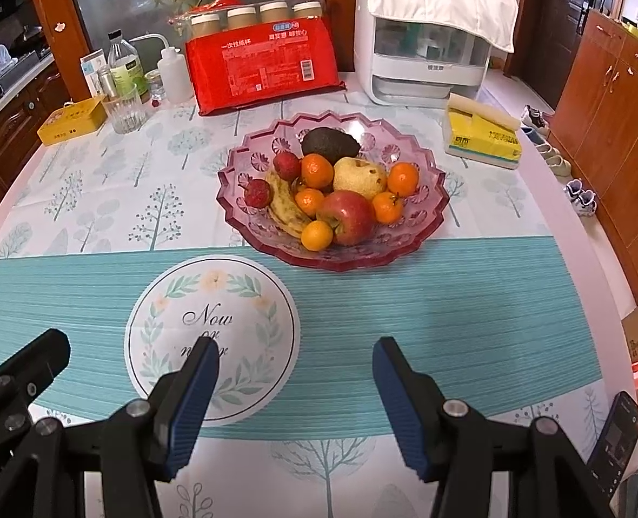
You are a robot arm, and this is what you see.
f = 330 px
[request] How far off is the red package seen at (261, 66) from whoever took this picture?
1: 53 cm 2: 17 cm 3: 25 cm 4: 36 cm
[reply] 1
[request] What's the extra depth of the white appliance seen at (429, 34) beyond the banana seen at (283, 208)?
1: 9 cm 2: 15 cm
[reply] 1
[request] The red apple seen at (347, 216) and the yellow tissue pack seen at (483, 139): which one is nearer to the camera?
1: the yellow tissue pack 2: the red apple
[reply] 2
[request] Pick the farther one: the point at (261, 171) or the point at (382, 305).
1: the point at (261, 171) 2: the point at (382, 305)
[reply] 1
